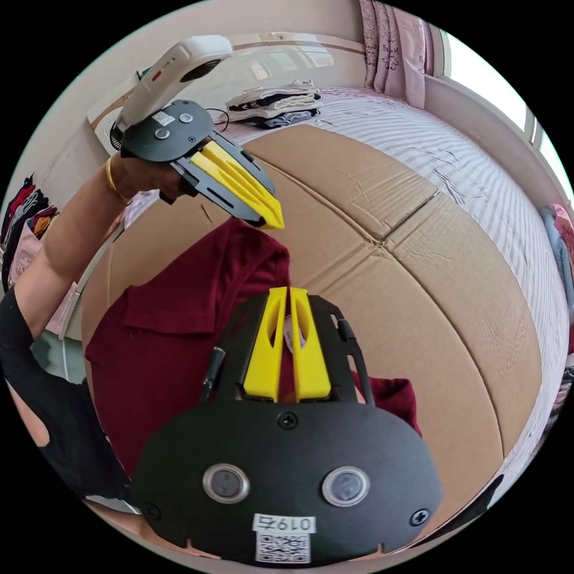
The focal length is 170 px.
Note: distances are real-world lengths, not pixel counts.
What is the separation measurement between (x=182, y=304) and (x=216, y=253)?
101 mm

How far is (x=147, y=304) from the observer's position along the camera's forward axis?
24.7cm

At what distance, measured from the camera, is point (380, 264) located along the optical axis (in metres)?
0.229

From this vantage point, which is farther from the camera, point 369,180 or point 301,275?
point 369,180

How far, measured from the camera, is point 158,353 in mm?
222

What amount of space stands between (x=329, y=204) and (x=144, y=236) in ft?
1.568

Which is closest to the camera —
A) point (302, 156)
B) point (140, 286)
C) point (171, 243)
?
point (140, 286)

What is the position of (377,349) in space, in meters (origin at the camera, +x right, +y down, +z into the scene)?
(0.116, 0.074, 0.191)

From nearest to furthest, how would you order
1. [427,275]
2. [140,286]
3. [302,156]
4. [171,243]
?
1. [427,275]
2. [140,286]
3. [171,243]
4. [302,156]

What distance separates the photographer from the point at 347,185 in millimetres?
296

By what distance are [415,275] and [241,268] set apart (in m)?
0.270

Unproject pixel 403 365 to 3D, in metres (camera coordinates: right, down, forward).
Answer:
(0.152, 0.096, 0.178)

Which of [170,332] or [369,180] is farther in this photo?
[369,180]

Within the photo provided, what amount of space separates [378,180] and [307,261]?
0.263m

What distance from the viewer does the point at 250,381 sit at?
62mm

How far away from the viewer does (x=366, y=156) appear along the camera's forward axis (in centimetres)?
32.9

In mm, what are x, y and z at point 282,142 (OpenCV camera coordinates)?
(-15, -475, 412)

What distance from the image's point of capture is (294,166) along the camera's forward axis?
0.344 meters

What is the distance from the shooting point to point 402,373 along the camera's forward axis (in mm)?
173

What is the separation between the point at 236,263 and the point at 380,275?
21.9cm

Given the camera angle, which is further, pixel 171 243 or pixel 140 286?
pixel 171 243

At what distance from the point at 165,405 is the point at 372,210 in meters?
0.486

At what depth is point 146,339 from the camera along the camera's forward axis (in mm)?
232
